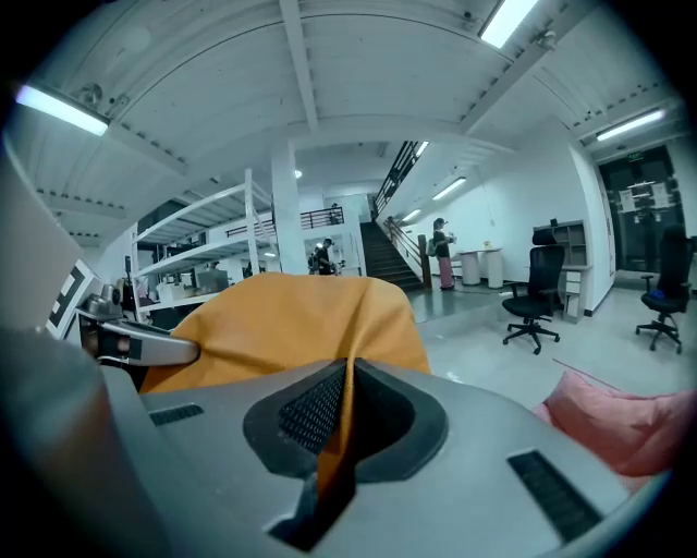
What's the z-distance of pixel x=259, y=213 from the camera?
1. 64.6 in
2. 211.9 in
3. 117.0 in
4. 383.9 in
1.
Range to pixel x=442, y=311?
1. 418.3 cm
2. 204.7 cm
2.
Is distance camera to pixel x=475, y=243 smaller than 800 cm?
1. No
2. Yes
2.
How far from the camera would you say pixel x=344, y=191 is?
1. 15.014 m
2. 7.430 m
2.
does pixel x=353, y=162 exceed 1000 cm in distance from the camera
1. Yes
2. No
2.
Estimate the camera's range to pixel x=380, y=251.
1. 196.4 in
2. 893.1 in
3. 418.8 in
1.
